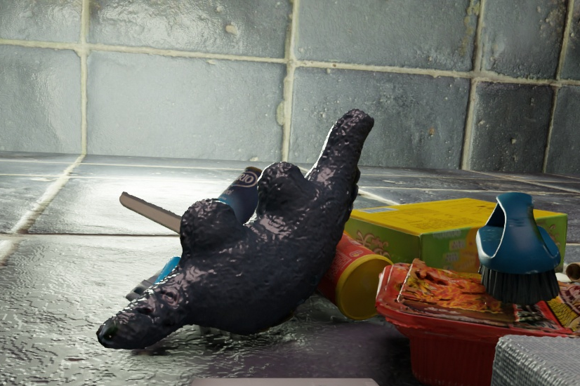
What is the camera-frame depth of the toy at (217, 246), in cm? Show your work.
Edge pixels: (97, 335), (359, 177)
True span across the line of sight ~ 28.3 cm
Span in the image = sqrt((359 - 97)**2 + (335 - 177)**2) = 306 px
Focal length ~ 640 px
Distance from the camera = focal length * true span / span in the image = 640 * 28.3 / 306 = 59.2 cm
